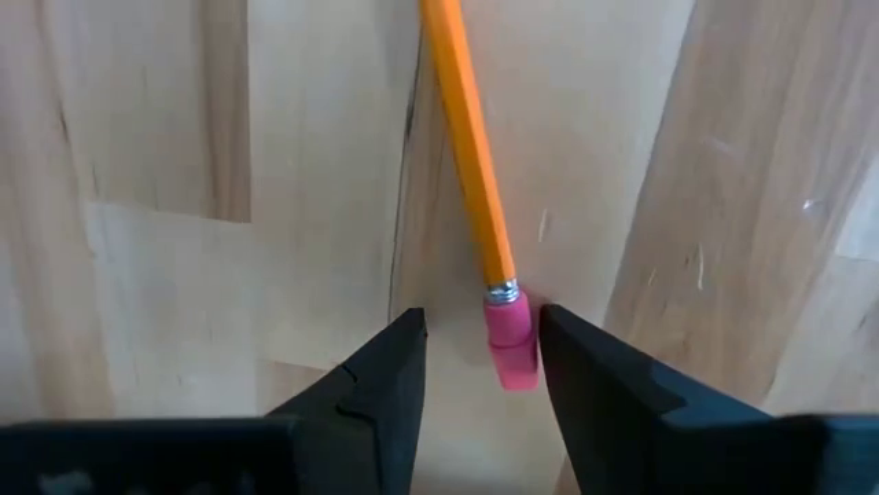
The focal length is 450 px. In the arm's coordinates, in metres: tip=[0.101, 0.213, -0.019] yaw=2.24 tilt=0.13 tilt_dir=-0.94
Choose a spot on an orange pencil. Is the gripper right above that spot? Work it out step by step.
Orange pencil: at (508, 311)
Spot straight below the gripper: (490, 324)
Offset right in the image ≈ 0.004 m
Offset up in the image ≈ 0.008 m
Image right, in the arm's axes = (cos(yaw), sin(yaw)) = (cos(2.24), sin(2.24)) = (-0.620, 0.784)
Image up, in the arm's axes = (-sin(yaw), cos(yaw)) = (-0.784, -0.620)
Move = offset right * image right + offset up * image up = 0.004 * (-0.620, 0.784) + 0.008 * (-0.784, -0.620) = (-0.009, -0.002) m
Target = tip + move = (0.101, 0.213) + (-0.009, -0.002) = (0.092, 0.211) m
Length of the move = sqrt((-0.009)^2 + (-0.002)^2) = 0.009 m
Lined up (within 0.02 m)? 0.009 < 0.02, so yes
